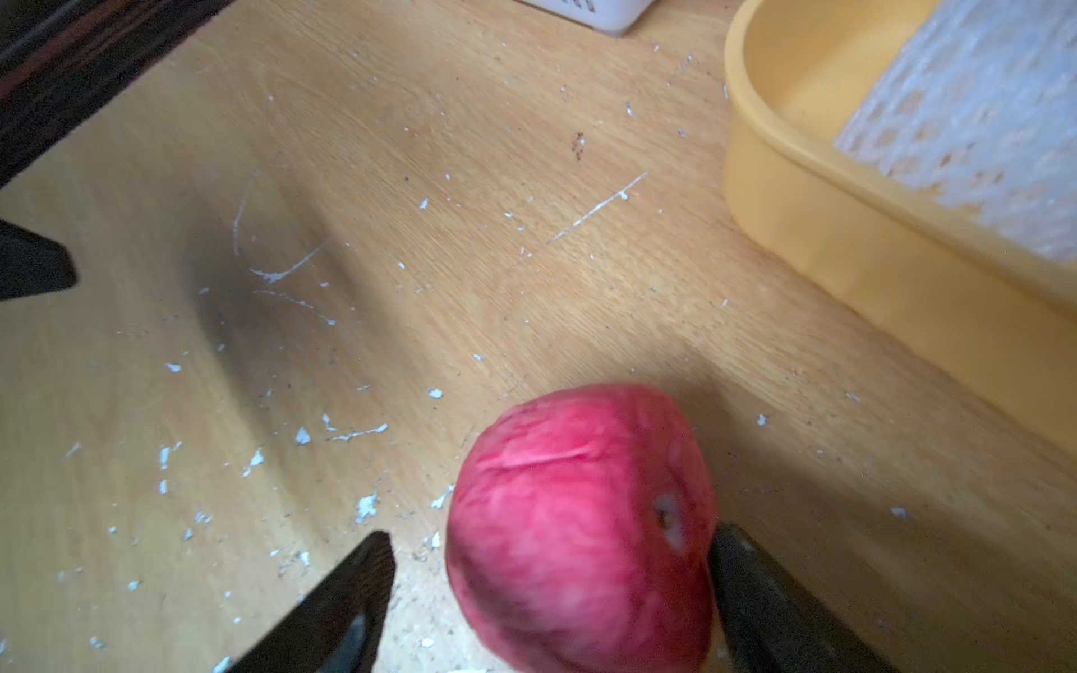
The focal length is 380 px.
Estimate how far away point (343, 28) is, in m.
0.308
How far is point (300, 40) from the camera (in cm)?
31.6
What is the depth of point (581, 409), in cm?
9.2
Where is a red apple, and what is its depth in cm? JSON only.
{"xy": [582, 525], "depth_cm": 7.8}
